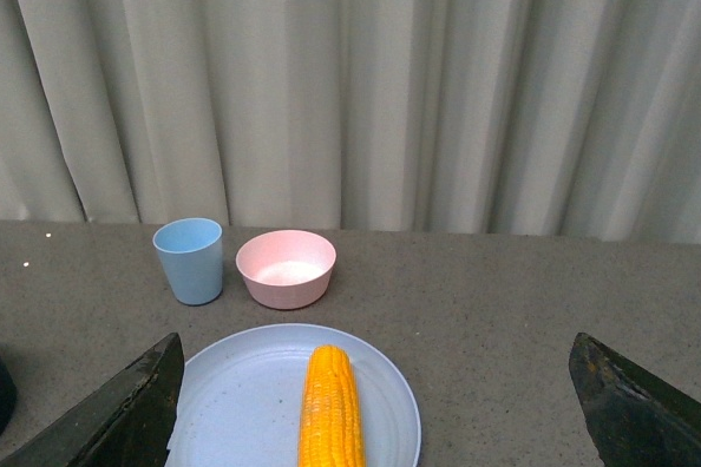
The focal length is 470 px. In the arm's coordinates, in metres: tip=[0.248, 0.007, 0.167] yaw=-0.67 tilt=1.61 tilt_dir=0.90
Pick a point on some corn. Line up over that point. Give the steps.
Corn: pixel (331, 429)
Going straight down, the gripper lands: below the picture
Error right in the picture ≈ -0.013 m
Error up in the picture ≈ 0.166 m
Picture right, in the arm's axes = (cos(yaw), sin(yaw)) = (cos(-0.67), sin(-0.67)) = (0.784, -0.621)
Picture up, in the arm's axes = (-sin(yaw), cos(yaw)) = (0.621, 0.784)
Move = error right · picture right + error up · picture up = -0.013 · (0.784, -0.621) + 0.166 · (0.621, 0.784) = (0.093, 0.138) m
Target = tip + move = (0.248, 0.007) + (0.093, 0.138) = (0.341, 0.145) m
Distance to move = √(0.093² + 0.138²) = 0.166 m
Lined up to begin with (within 0.02 m)? 0.166 ≥ 0.02, so no
